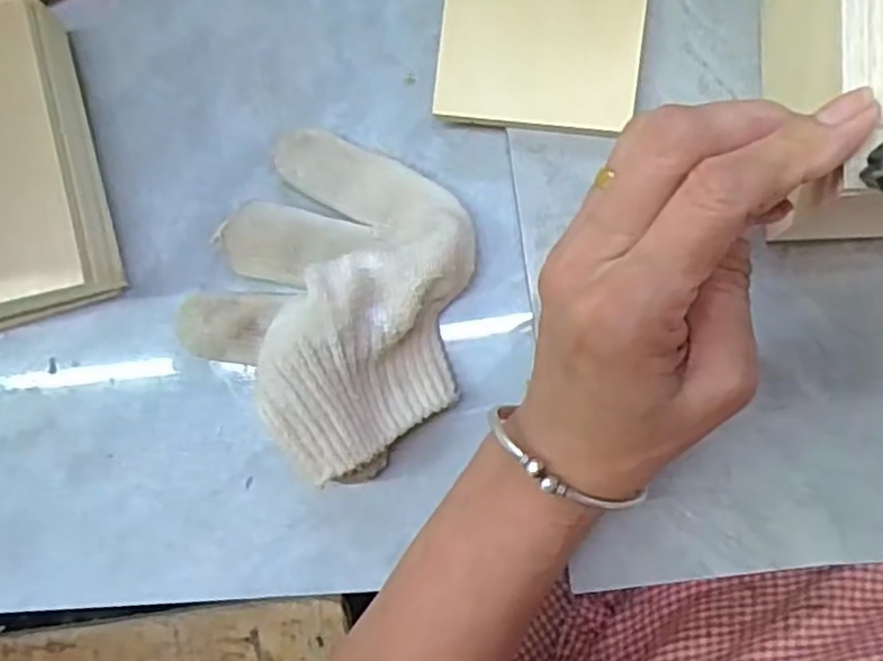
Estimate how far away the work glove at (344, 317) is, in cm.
28.4
